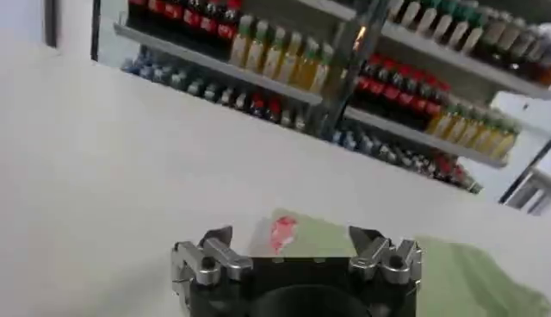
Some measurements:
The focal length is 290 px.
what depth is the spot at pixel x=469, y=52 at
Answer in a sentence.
By my estimate, the spot at pixel x=469, y=52 is 1221 millimetres from the camera.

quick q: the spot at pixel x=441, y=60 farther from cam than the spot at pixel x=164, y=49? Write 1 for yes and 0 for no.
1

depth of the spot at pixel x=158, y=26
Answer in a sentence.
In this image, the depth of the spot at pixel x=158, y=26 is roughly 1149 millimetres.

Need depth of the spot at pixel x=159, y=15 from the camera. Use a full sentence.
The distance between the camera and the spot at pixel x=159, y=15 comes out to 1120 millimetres.

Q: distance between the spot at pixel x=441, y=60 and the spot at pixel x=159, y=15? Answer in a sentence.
A straight line from the spot at pixel x=441, y=60 to the spot at pixel x=159, y=15 would be 1369 millimetres long.

